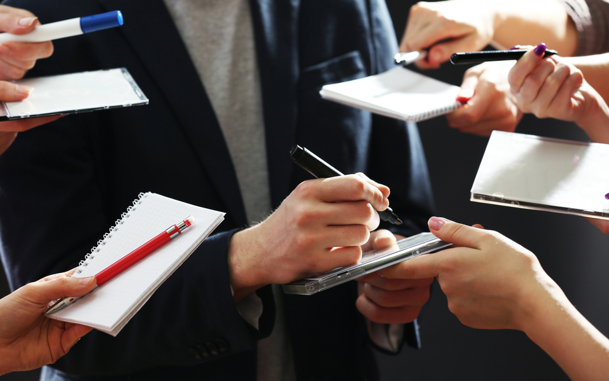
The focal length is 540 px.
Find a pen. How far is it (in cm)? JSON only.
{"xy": [129, 259], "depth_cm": 42.5}
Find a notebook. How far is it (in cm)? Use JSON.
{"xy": [144, 271], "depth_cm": 41.8}
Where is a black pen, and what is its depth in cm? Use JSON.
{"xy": [329, 171], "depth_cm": 47.7}
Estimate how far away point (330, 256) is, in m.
0.48
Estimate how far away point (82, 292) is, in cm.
40.4
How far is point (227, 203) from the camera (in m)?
0.62
